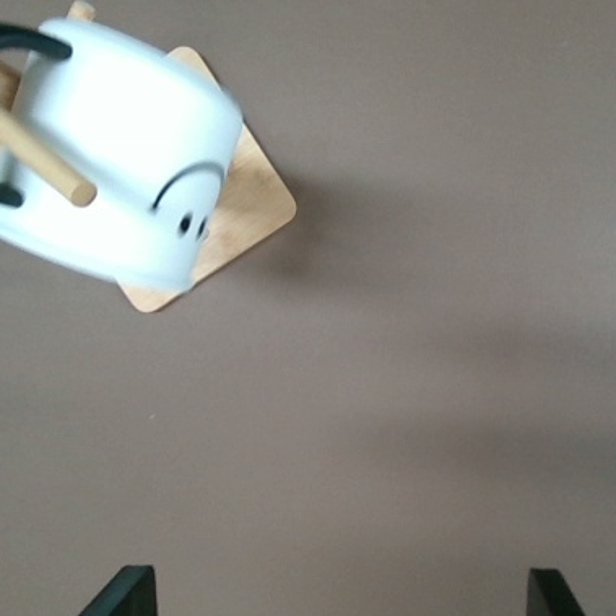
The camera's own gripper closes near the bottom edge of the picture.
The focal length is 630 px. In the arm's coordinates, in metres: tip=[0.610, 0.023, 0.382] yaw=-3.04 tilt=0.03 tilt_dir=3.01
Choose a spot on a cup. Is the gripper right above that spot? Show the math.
Cup: at (103, 147)
Where the gripper would land: (357, 393)
Error right in the image: about -0.091 m
Error up in the image: about 0.139 m
Image right, in the arm's axes = (cos(yaw), sin(yaw)) = (cos(-3.04), sin(-3.04)) = (-0.995, -0.101)
Image up, in the arm's axes = (-sin(yaw), cos(yaw)) = (0.101, -0.995)
Move = error right * image right + error up * image up = -0.091 * (-0.995, -0.101) + 0.139 * (0.101, -0.995) = (0.105, -0.129) m
Target = tip + move = (0.610, 0.023) + (0.105, -0.129) = (0.715, -0.106) m
Distance to move = sqrt(0.105^2 + (-0.129)^2) = 0.166 m
Lined up (within 0.02 m)? 0.166 >= 0.02, so no
